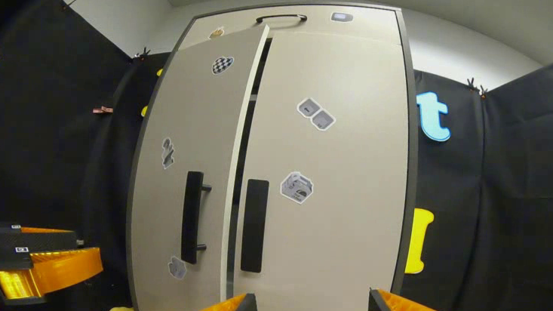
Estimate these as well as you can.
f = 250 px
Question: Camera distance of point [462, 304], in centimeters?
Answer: Roughly 70.0 cm

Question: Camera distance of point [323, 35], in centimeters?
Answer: Roughly 42.9 cm

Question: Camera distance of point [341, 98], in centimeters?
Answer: Roughly 37.4 cm

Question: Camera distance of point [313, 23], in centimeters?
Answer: Roughly 46.5 cm

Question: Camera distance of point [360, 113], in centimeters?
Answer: Roughly 36.1 cm

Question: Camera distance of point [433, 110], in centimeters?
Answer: Roughly 100.0 cm

